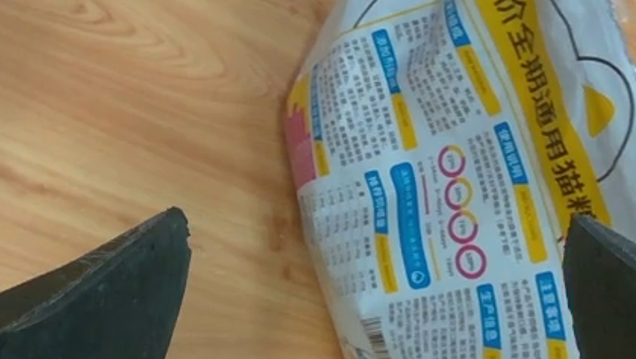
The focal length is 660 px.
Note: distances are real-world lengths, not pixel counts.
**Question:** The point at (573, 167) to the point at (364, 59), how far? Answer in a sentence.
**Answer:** Measured point to point, the point at (573, 167) and the point at (364, 59) are 14.4 centimeters apart.

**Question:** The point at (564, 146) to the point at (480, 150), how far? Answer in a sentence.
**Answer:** Measured point to point, the point at (564, 146) and the point at (480, 150) are 5.5 centimeters apart.

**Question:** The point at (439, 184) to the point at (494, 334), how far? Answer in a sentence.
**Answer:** Measured point to point, the point at (439, 184) and the point at (494, 334) are 8.6 centimeters apart.

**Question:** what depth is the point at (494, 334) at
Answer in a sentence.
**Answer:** The range from the camera to the point at (494, 334) is 32.8 centimeters.

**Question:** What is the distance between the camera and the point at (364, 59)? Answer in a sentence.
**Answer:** From the viewpoint of this photo, the point at (364, 59) is 38.5 centimeters away.

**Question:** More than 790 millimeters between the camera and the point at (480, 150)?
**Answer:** no

